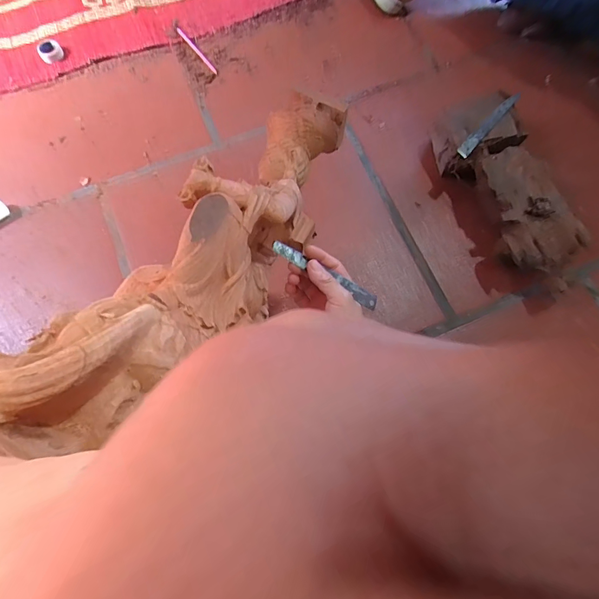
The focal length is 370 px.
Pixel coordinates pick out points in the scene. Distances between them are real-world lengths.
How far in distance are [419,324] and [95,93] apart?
32.29 inches

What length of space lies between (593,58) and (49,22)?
3.824ft

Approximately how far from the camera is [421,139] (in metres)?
0.75

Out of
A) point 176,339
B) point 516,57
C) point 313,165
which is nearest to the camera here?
point 176,339

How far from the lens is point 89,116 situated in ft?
2.52

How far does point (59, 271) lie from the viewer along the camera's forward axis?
0.69 meters

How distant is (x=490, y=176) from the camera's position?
632 millimetres

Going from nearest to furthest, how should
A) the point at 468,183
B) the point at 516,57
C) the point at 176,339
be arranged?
the point at 176,339, the point at 468,183, the point at 516,57

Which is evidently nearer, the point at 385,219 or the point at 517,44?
the point at 385,219

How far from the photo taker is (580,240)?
0.61 metres

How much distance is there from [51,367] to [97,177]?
24.37 inches

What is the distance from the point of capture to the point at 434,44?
32.80 inches

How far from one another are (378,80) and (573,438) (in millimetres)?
906

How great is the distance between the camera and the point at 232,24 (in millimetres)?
832

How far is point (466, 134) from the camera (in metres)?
0.64

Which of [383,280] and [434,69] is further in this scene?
[434,69]

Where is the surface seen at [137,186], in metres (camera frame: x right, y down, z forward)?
(-0.322, -0.225, 0.733)

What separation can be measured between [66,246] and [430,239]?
27.41 inches

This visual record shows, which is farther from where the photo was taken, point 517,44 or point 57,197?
point 517,44

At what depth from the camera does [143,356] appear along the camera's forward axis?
0.29 m

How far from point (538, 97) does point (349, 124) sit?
0.47 m

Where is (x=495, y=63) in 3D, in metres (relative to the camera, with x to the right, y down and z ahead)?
(0.451, -0.542, 0.848)

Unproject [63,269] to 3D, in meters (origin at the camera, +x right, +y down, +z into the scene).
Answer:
(-0.440, -0.056, 0.687)
